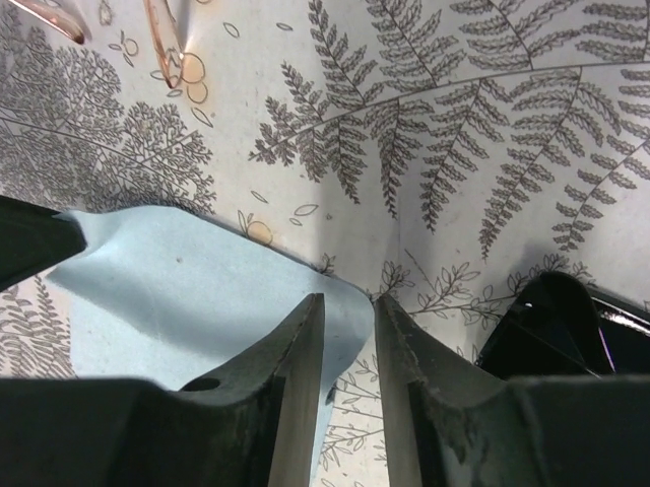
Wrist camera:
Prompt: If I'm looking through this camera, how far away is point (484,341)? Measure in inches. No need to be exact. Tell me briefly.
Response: The estimated depth of point (484,341) from the camera is 6 inches.

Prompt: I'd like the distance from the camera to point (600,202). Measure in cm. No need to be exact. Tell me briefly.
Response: Point (600,202) is at a depth of 11 centimeters.

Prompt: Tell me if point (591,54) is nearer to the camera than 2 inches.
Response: no

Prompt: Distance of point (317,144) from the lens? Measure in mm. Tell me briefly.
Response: Along the camera's viewing axis, point (317,144) is 140 millimeters out.

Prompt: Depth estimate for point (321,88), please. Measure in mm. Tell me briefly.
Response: In camera coordinates, point (321,88) has a depth of 133 millimeters.

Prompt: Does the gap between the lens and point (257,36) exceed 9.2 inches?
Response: no

